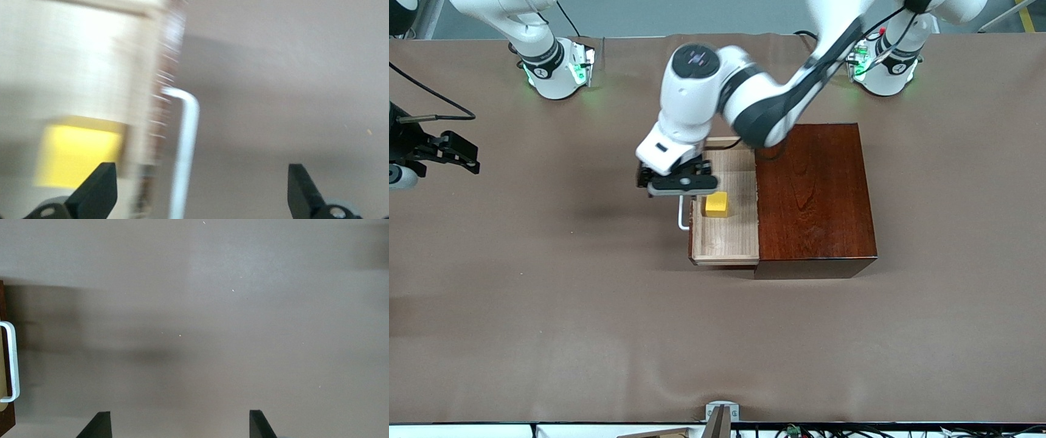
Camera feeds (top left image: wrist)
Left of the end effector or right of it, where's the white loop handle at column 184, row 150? left
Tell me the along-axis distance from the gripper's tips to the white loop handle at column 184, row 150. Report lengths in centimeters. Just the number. 24.7
